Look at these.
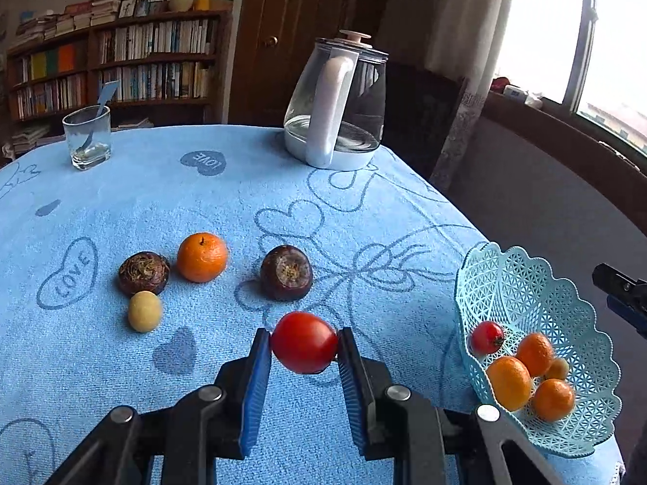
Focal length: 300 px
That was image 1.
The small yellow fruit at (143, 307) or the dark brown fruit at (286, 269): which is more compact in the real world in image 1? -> the small yellow fruit
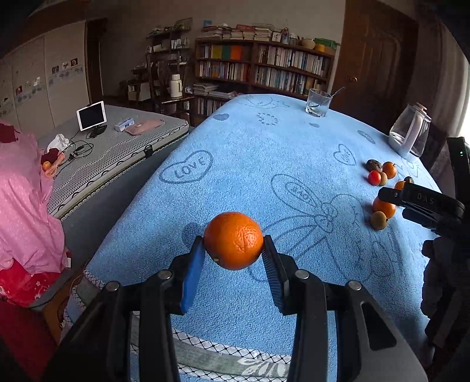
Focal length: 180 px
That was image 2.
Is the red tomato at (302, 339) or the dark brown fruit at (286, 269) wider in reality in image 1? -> the dark brown fruit
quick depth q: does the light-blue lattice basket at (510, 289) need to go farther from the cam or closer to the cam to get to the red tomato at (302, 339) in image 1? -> closer
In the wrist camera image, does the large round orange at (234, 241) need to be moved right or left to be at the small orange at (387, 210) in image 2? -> right
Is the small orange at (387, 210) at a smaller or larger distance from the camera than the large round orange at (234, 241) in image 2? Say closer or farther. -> farther
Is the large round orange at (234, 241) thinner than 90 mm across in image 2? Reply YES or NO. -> YES
